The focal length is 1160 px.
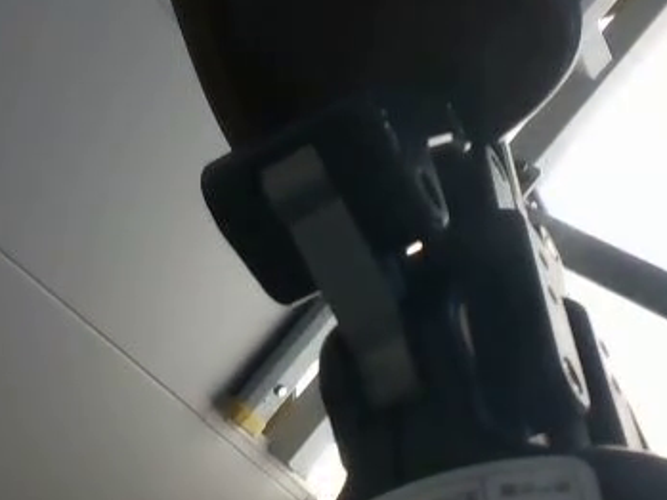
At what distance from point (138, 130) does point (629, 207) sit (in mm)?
1046

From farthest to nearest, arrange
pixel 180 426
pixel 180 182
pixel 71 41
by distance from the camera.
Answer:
pixel 180 426
pixel 180 182
pixel 71 41

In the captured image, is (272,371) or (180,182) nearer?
(180,182)

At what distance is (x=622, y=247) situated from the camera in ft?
7.184

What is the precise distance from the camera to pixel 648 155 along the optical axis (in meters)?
2.249

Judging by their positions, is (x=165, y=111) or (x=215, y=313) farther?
(x=215, y=313)

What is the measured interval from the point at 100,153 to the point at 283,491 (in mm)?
860

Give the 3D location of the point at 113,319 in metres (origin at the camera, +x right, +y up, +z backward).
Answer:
(-0.322, -0.102, -1.689)

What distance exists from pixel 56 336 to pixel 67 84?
0.365m

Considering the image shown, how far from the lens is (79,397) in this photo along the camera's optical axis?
5.576 feet

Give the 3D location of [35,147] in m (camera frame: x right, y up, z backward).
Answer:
(-0.382, 0.131, -1.485)

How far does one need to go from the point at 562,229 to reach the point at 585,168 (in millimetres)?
143

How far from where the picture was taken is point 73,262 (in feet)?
5.237

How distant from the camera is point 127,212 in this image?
1631mm

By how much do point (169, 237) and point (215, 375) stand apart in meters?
0.298

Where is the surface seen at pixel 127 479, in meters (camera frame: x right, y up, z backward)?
(-0.330, -0.369, -1.841)

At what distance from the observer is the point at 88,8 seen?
1470mm

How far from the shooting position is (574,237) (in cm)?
224.5

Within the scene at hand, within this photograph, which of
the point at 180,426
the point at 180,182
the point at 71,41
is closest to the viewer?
the point at 71,41

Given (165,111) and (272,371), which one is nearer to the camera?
(165,111)

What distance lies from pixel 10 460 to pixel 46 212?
0.386 metres

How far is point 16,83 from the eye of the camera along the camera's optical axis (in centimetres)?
143.0

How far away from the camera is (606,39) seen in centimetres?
228.5
